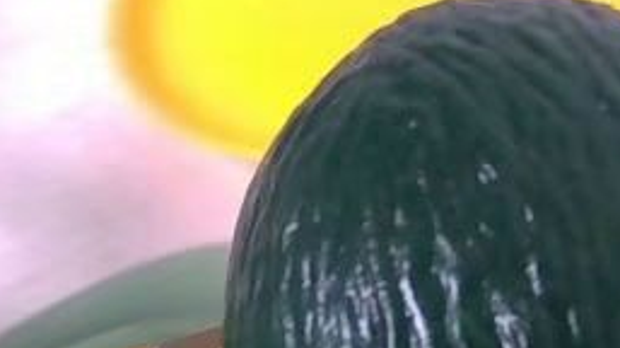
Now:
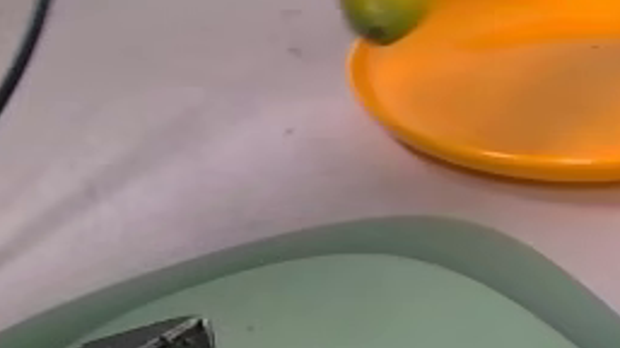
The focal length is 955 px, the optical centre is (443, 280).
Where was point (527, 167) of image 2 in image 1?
hidden
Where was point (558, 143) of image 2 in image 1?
hidden
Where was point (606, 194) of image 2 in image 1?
hidden
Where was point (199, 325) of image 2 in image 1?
on the gripper
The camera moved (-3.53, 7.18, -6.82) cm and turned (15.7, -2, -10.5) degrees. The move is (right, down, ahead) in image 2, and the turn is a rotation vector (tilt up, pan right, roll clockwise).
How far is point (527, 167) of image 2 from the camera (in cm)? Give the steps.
Same point in image 1: hidden, so can't triangulate
Estimated depth: about 34.1 cm
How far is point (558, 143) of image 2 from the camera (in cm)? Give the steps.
Same point in image 1: hidden, so can't triangulate
Estimated depth: about 37.2 cm
